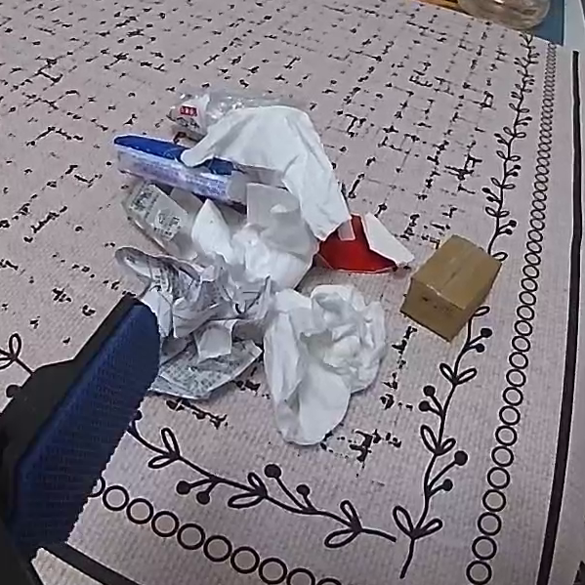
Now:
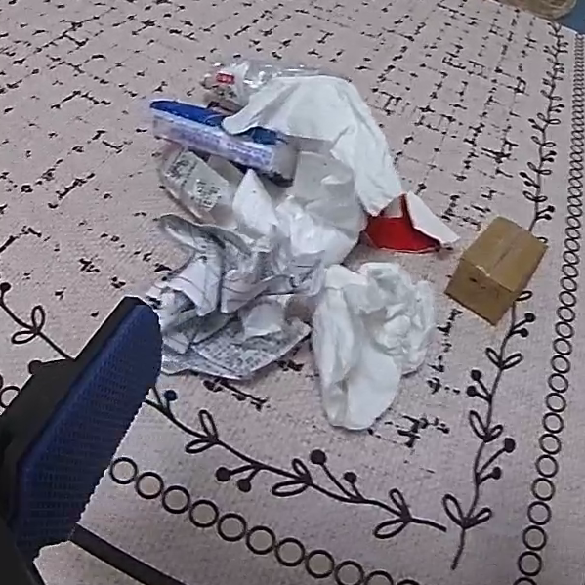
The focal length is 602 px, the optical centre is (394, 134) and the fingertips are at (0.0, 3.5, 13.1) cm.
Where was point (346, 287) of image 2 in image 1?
[293, 311]
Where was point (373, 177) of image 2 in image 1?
[320, 204]
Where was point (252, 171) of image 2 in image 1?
[210, 201]
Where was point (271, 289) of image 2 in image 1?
[219, 315]
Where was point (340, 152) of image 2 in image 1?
[289, 181]
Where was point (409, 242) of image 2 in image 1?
[366, 263]
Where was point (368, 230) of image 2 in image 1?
[322, 254]
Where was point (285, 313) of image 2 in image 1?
[232, 337]
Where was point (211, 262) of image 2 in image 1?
[164, 291]
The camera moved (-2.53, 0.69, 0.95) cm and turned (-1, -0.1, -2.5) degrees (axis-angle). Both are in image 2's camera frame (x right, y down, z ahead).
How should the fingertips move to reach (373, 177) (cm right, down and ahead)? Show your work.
In image 1: (320, 204)
Lens distortion: small
With the camera's turn undone = (320, 204) rotated by (1, 0.1, 2.5) degrees = (318, 190)
Disparity in x = 318 - 373 = -55 px
Pixels from centre = 318 - 394 = -76 px
Depth = (focal length × move right - pixels from centre × move ahead) / disparity = (602 × (-2.53) - (-76) × 0.95) / (-55) = (-1523.06 - (-72.2)) / (-55) = -1450.86 / (-55) = 26.4 cm
Right of the camera = (x - centre x) × depth / focal length = (373 - 394) × 26.4 / 602 = -0.9 cm
Down from the camera = (y - centre y) × depth / focal length = (177 - 134) × 26.4 / 602 = 1.9 cm
From the fingertips = (right, down, depth) - fingertips = (-0.9, 1.9, 26.4) - (0.0, 3.5, 13.1) = (-0.9, -1.6, 13.3) cm
Would closing now pinch that exact spot? no
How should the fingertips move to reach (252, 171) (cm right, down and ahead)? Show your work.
In image 1: (210, 201)
Lens distortion: too large to triangulate
Depth ≈ 28.1 cm
Right of the camera ≈ -6.8 cm
Down from the camera ≈ 1.8 cm
From the fingertips = (right, down, depth) - fingertips = (-6.8, 1.8, 28.1) - (0.0, 3.5, 13.1) = (-6.8, -1.7, 15.0) cm
Would closing now pinch that exact spot? no
